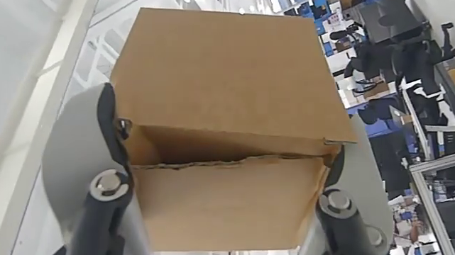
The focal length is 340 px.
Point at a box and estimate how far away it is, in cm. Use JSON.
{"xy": [236, 112], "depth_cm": 10.9}
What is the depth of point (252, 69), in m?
0.126
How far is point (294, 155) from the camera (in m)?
0.110
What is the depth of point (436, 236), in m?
2.668
